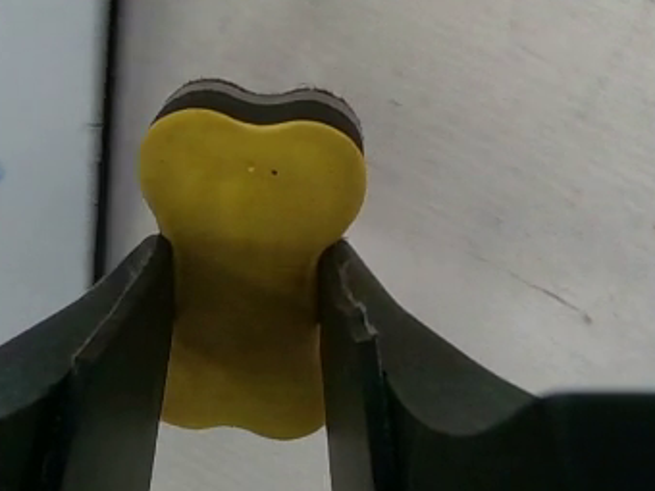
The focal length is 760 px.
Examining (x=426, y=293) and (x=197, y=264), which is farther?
(x=426, y=293)

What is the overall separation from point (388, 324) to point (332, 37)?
0.152 metres

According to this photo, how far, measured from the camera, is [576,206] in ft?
0.778

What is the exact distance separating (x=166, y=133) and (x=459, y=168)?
13.2 centimetres

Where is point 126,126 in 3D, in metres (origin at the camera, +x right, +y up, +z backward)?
(-0.068, 0.040, -0.250)

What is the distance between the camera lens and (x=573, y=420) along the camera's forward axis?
0.116 feet

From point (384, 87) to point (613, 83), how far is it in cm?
6.8

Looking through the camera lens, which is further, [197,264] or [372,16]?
[372,16]

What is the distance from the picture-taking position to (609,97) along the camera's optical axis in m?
0.227

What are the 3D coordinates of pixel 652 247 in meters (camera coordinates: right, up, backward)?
(0.099, 0.000, -0.237)

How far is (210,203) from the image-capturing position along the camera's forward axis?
0.429ft

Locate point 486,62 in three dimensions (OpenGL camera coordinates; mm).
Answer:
(48, 56, -229)

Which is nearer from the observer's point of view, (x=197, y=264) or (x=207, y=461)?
(x=197, y=264)

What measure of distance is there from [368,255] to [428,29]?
7.5 cm

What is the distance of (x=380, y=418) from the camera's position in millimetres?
71

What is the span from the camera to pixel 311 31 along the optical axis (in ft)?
0.765

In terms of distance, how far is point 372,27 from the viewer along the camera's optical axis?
0.230 metres

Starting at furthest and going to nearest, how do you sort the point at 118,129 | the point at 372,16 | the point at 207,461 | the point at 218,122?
the point at 207,461 → the point at 118,129 → the point at 372,16 → the point at 218,122

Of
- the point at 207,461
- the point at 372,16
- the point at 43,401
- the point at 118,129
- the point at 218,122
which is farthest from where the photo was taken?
the point at 207,461

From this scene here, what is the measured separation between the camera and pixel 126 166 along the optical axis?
0.254 metres

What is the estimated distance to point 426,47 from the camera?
0.230 meters

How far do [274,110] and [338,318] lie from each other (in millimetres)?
42

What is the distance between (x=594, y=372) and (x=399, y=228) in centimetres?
7.7
